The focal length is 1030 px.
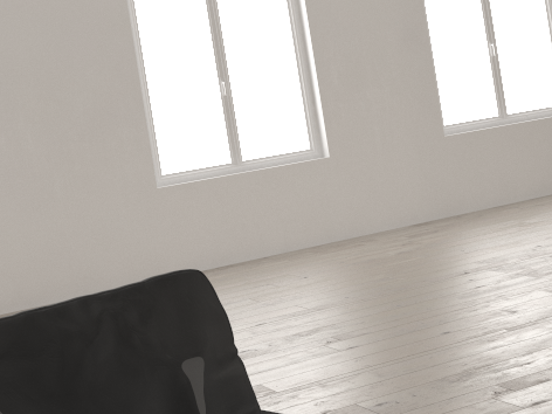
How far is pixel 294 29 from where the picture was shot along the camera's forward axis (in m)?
10.1

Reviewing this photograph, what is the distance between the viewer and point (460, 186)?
10743 millimetres

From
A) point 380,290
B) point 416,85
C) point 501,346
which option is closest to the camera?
point 501,346

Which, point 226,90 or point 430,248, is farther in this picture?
point 226,90

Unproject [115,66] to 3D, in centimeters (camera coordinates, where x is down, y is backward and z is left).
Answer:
(-127, -926, 145)

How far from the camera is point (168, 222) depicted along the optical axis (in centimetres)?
949

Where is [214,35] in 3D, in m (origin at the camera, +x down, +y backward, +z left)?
(-1.64, -9.78, 0.59)

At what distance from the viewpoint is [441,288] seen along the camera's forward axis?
22.6ft

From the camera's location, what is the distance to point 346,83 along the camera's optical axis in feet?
33.5

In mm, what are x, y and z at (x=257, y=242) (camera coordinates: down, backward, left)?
(333, -9845, 172)

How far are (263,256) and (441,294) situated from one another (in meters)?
3.38

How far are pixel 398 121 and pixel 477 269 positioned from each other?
3339 mm

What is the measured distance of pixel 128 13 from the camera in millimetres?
9295

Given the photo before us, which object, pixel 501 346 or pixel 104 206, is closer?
pixel 501 346

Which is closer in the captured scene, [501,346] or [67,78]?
[501,346]

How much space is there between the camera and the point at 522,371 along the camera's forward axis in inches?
184

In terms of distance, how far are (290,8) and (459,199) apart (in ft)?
8.67

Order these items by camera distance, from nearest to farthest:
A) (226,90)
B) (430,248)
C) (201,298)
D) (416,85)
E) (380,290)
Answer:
1. (201,298)
2. (380,290)
3. (430,248)
4. (226,90)
5. (416,85)

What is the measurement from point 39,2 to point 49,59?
501 mm

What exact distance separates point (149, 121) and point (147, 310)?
7.30 metres

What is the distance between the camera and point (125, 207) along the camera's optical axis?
9.32m

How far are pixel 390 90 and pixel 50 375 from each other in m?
8.52

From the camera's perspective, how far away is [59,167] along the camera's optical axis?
29.8 ft
